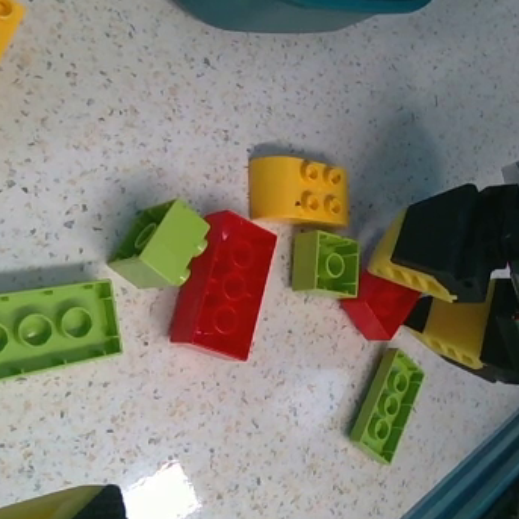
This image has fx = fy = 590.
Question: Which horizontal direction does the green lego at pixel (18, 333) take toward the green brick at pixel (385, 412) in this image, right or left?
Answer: Right.

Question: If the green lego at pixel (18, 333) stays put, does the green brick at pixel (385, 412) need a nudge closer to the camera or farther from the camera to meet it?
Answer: Closer.

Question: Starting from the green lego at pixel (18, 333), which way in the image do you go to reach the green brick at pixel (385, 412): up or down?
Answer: Down.

